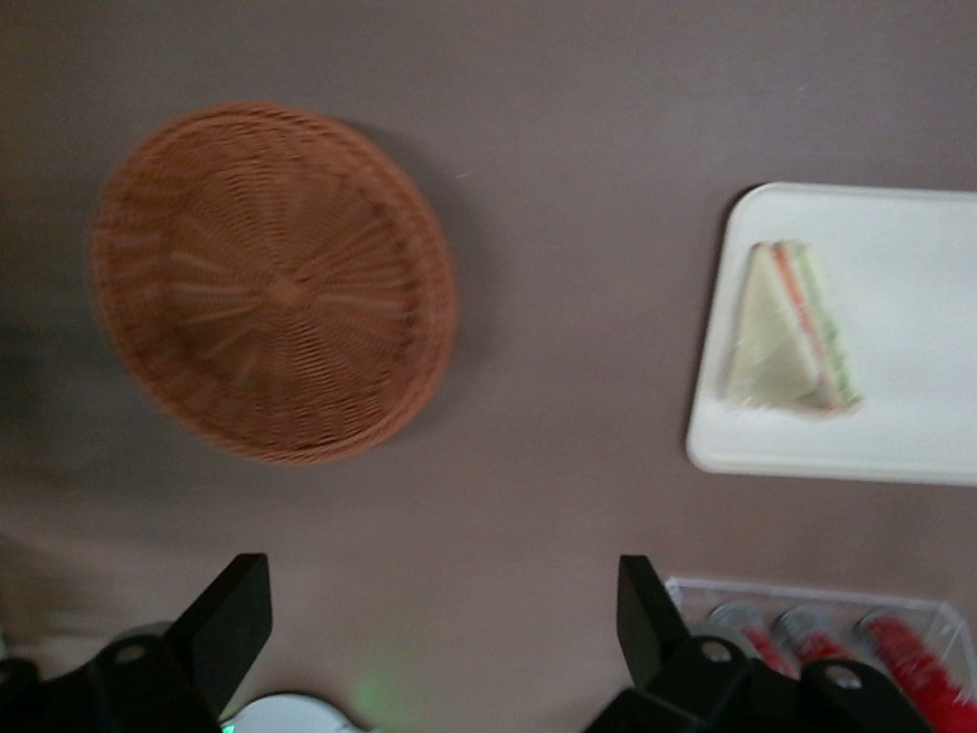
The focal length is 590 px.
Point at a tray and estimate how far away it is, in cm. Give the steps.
Location: (916, 321)
Edge pixels: (830, 479), (845, 186)
Span in the image = √((845 − 830)² + (479 − 186)²) = 293 px
Actual span ≈ 27.3 cm
Depth = focal length × actual span / span in the image = 590 × 27.3 / 293 = 55.0 cm
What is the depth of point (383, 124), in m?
0.469
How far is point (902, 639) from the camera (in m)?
0.589
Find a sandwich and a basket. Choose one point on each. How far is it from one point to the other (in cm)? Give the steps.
Sandwich: at (789, 332), depth ≈ 52.0 cm
Basket: at (270, 280), depth ≈ 50.7 cm
Offset across the image ≈ 45.4 cm
Depth offset = 52.0 − 50.7 = 1.3 cm
Straight-line distance = √(offset across the image² + depth offset²) = √(45.4² + 1.3²) = 45.4 cm
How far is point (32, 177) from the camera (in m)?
0.493
